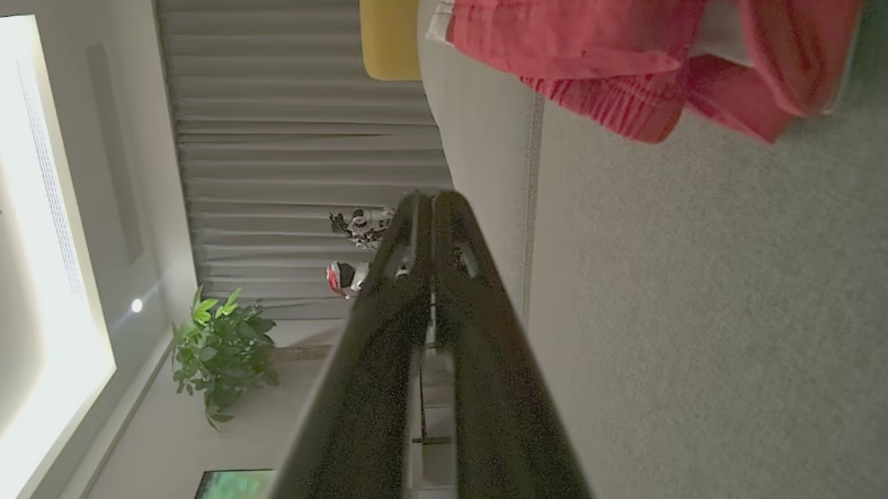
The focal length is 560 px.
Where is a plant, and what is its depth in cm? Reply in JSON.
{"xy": [224, 345], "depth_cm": 357.8}
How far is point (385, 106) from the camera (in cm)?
400.0
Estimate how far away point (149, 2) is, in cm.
362.6
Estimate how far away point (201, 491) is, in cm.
292.6
